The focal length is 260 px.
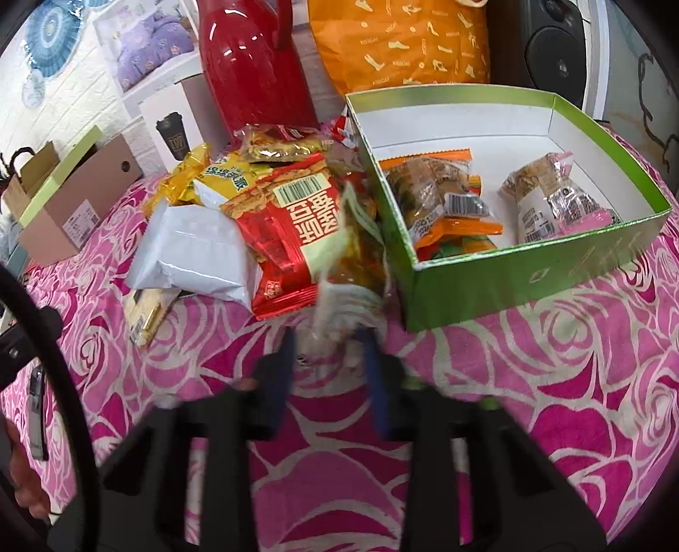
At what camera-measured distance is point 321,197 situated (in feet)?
0.519

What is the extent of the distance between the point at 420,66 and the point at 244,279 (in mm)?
329

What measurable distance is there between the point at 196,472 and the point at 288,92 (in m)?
0.389

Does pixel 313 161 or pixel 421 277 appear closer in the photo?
pixel 421 277

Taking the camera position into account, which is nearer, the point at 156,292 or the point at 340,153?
the point at 156,292

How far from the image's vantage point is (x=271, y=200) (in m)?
0.159

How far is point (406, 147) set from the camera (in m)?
0.250

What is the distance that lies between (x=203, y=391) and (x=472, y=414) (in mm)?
145

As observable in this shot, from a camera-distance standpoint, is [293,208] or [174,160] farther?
[174,160]

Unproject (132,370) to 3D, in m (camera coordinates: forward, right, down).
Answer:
(0.152, -0.155, 0.082)

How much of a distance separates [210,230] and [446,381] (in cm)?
17.1

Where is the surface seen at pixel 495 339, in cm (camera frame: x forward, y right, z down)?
(12.3, 9.6, 4.1)

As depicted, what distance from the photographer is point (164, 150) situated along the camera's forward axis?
0.338 meters

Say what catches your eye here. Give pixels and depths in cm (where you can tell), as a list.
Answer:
- green open box [529,276]: 10.0 cm
- red packet [292,237]: 15.2 cm
- orange-trimmed packet [445,203]: 11.0 cm
- clear snack packet [351,264]
- white pouch [196,258]: 15.1 cm

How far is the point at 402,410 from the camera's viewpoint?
7.0cm

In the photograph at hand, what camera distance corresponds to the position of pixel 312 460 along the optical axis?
0.338 ft

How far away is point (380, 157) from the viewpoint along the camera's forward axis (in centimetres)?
25.0

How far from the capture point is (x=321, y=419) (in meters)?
0.117
